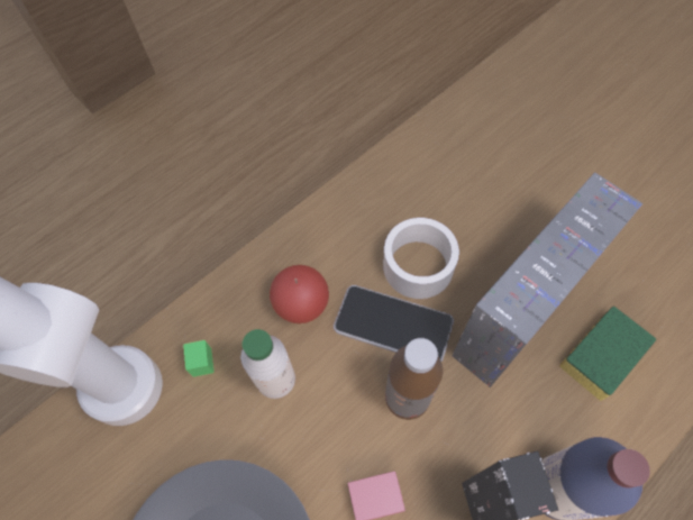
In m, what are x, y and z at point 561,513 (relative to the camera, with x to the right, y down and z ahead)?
(0.222, 0.263, 0.575)

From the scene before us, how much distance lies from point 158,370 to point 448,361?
0.357m

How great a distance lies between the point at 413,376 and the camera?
54.6 centimetres

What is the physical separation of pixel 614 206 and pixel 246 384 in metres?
0.466

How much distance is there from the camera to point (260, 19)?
217.2cm

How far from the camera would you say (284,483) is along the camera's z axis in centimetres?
62.2

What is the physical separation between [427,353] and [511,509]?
0.492 feet

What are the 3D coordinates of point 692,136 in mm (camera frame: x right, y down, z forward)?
(514, -182, 850)

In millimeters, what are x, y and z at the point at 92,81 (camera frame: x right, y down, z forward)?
(-818, -573, 1900)

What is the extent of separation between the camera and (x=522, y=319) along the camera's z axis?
0.548 m

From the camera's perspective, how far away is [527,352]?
0.707 meters

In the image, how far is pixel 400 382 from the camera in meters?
0.562

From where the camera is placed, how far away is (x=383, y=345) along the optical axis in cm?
70.7

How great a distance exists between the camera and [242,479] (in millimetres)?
633

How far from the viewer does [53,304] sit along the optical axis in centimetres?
50.6

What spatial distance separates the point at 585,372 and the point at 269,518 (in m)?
0.399
